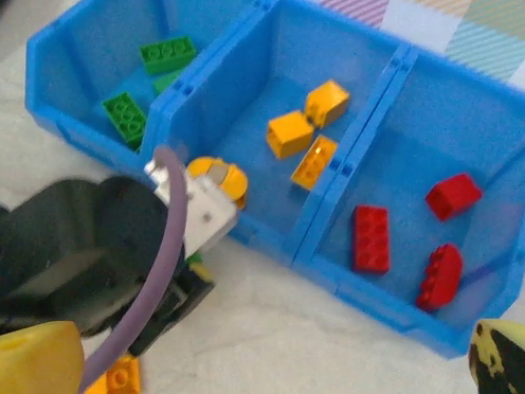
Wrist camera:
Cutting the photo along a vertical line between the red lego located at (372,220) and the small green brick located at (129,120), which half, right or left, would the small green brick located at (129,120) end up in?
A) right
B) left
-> B) left
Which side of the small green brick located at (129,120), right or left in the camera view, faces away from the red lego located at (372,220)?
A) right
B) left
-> B) left
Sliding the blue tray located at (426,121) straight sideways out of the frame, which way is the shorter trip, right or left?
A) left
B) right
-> B) right
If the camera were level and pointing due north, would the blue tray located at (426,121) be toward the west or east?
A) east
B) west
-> A) east
